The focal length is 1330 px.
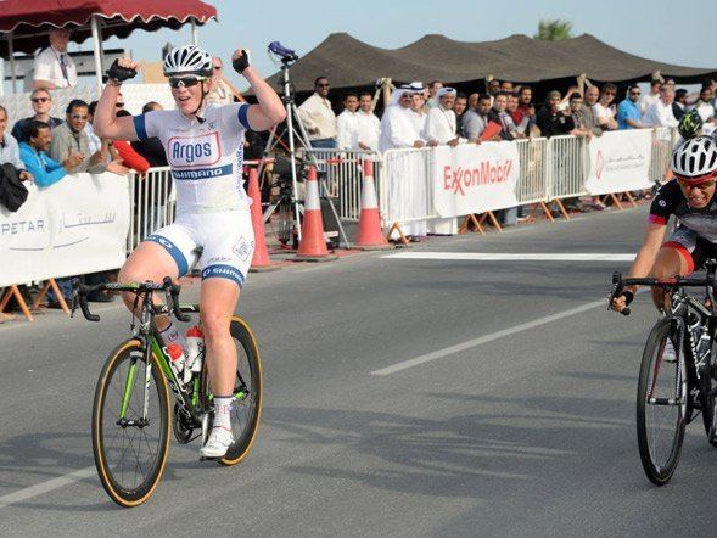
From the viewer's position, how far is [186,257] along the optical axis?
6627 millimetres

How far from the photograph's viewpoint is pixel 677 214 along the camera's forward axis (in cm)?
670

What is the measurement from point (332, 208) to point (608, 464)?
10.7 meters

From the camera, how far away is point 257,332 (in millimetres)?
11076

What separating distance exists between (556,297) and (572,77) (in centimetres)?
2166

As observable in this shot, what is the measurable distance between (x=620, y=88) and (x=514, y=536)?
3371 centimetres

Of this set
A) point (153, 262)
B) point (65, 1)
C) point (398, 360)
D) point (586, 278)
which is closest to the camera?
point (153, 262)

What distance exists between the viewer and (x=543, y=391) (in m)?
8.38

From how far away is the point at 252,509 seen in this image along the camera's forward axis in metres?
5.94

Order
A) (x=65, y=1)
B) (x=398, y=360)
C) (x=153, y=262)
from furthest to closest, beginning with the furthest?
1. (x=65, y=1)
2. (x=398, y=360)
3. (x=153, y=262)

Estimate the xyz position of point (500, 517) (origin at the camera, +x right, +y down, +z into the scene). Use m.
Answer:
(0.61, 1.07, 5.74)

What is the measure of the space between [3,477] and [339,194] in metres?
11.8

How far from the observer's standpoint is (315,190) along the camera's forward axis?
16.6 m

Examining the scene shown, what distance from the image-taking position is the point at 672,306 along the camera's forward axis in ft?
21.1

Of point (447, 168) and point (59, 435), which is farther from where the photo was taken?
point (447, 168)

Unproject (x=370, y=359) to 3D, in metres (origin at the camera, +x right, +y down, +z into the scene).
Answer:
(0.09, 0.66, 9.63)

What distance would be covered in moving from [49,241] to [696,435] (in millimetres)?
7194

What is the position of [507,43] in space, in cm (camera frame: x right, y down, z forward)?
(432, -657, 3867)

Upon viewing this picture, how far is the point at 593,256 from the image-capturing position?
1607cm

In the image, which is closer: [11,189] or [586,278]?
[11,189]

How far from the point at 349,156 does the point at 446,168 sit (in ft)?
5.16

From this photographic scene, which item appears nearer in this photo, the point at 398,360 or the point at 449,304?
the point at 398,360

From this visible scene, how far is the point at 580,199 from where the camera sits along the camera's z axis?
2359 cm
